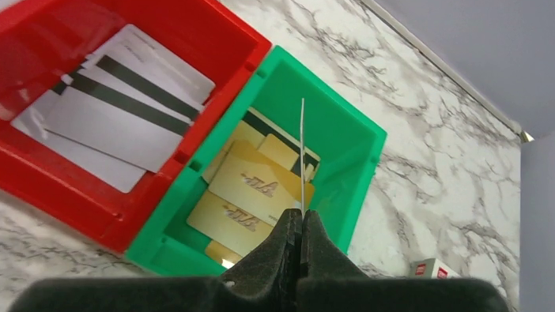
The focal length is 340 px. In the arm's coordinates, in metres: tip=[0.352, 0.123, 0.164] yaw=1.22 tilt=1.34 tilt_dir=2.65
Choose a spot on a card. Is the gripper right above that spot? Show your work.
Card: pixel (221, 220)
Going straight down, the gripper lands at: (217, 265)
Offset right in the image ≈ -0.001 m
Offset up in the image ≈ 0.035 m
Image right, in the arm's axes = (cos(yaw), sin(yaw)) = (cos(1.22), sin(1.22)) = (0.344, 0.939)
Image up, in the arm's axes = (-sin(yaw), cos(yaw)) = (-0.939, 0.344)
Move = offset right · image right + offset up · image up = -0.001 · (0.344, 0.939) + 0.035 · (-0.939, 0.344) = (-0.033, 0.011) m
Target = tip + move = (0.352, 0.123) + (-0.033, 0.011) = (0.319, 0.134) m
Distance to move = √((-0.033)² + 0.011²) = 0.035 m
Lined up (within 0.02 m)? 0.035 ≥ 0.02, so no
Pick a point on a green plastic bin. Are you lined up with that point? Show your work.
Green plastic bin: pixel (345, 137)
Going straight down, the gripper lands at: (217, 265)
Offset right in the image ≈ 0.088 m
Offset up in the image ≈ 0.111 m
Image right, in the arm's axes = (cos(yaw), sin(yaw)) = (cos(1.22), sin(1.22)) = (0.344, 0.939)
Image up, in the arm's axes = (-sin(yaw), cos(yaw)) = (-0.939, 0.344)
Move = offset right · image right + offset up · image up = 0.088 · (0.344, 0.939) + 0.111 · (-0.939, 0.344) = (-0.074, 0.121) m
Target = tip + move = (0.352, 0.123) + (-0.074, 0.121) = (0.278, 0.244) m
Distance to move = √((-0.074)² + 0.121²) = 0.142 m
Lined up (within 0.02 m)? 0.142 ≥ 0.02, so no
